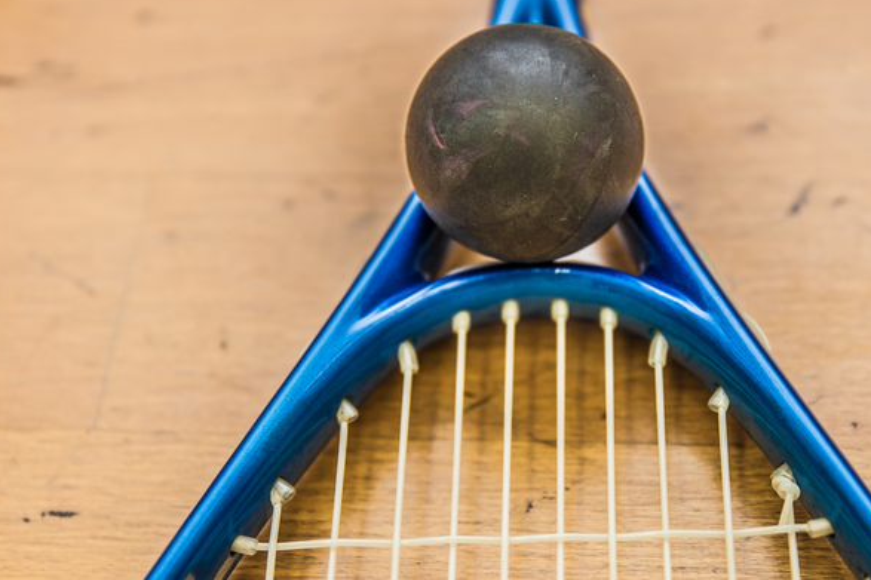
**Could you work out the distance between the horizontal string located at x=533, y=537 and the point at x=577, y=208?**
5.9 centimeters

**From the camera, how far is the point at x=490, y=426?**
27.1 centimeters

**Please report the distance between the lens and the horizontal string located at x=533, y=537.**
23.8 centimeters

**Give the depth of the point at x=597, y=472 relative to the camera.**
26.5 centimeters

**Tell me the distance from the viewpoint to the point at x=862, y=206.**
29.3 centimeters

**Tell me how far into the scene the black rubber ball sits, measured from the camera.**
22.4 centimeters

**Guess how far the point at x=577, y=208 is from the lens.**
23.0 centimeters

